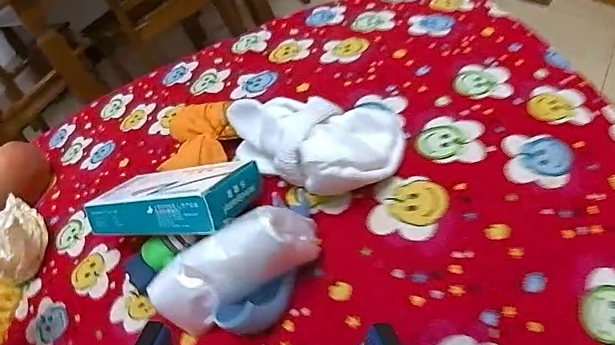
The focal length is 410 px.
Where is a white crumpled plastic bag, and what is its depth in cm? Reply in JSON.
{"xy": [234, 261], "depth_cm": 15.4}
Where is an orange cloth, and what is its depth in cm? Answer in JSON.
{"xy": [202, 133], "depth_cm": 24.8}
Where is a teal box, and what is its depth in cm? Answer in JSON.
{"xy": [176, 206], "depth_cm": 18.2}
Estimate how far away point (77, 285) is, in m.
0.230
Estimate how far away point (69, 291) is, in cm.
23.3
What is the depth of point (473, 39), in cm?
24.6
